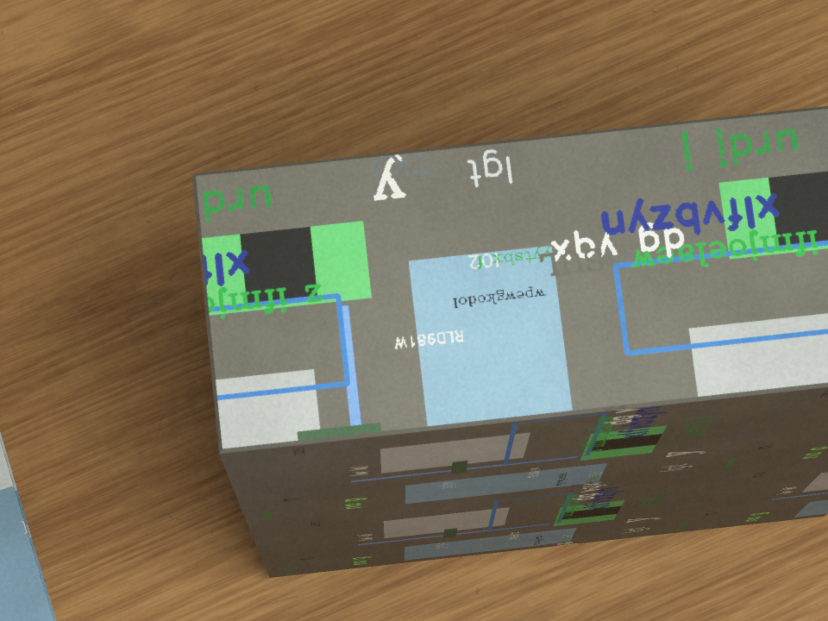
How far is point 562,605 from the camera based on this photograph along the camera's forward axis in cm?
74.7

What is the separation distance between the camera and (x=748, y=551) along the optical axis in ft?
2.461

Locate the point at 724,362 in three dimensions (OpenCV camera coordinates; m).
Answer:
(0.063, 0.011, 0.542)

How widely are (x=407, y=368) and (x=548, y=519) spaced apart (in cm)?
16.1

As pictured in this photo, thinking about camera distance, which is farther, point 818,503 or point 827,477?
point 818,503

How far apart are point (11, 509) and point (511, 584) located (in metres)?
0.140

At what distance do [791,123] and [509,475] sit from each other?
11.1cm

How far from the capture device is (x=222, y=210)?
1.800 feet

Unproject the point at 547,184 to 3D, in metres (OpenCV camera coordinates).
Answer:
(0.027, -0.026, 0.550)

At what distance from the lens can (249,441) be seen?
0.538 meters

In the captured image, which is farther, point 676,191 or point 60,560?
point 60,560

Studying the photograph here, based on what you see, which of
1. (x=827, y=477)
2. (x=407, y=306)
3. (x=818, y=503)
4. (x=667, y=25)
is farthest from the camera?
(x=667, y=25)

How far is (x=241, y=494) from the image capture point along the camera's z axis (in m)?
0.594

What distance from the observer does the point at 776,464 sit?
2.104ft

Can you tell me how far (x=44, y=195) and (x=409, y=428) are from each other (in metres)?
0.261

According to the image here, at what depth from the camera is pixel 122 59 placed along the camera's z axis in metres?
0.780

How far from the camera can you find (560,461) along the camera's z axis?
0.599m

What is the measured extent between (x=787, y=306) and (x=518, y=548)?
8.56 inches

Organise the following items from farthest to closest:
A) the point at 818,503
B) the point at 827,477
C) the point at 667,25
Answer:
the point at 667,25, the point at 818,503, the point at 827,477

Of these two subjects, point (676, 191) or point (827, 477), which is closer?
point (676, 191)

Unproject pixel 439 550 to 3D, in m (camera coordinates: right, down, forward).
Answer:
(0.007, 0.065, 0.730)

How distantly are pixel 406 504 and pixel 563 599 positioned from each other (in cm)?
12.3

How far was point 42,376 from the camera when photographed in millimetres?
760
